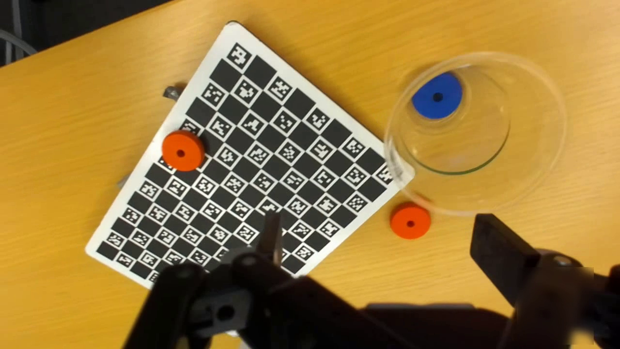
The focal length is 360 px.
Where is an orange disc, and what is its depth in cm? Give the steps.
Pixel: (181, 146)
Edges: (162, 150), (204, 150)
Apparent size = 204 - 162 = 42 px
Real size ≈ 3.8 cm
Depth = focal length × real size / apparent size = 360 × 3.8 / 42 = 32.6 cm
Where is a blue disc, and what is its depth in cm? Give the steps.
Pixel: (438, 97)
Edges: (427, 82), (451, 113)
Apparent size = √((451 - 427)² + (113 - 82)²) = 39 px
Real size ≈ 3.2 cm
Depth = focal length × real size / apparent size = 360 × 3.2 / 39 = 29.5 cm
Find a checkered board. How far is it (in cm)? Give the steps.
Pixel: (296, 163)
Edges: (156, 134), (334, 248)
Apparent size = √((334 - 156)² + (248 - 134)²) = 211 px
Real size ≈ 20.0 cm
Depth = focal length × real size / apparent size = 360 × 20.0 / 211 = 34.1 cm
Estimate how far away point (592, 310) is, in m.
0.11
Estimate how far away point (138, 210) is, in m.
0.35
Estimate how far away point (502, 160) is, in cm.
31.0
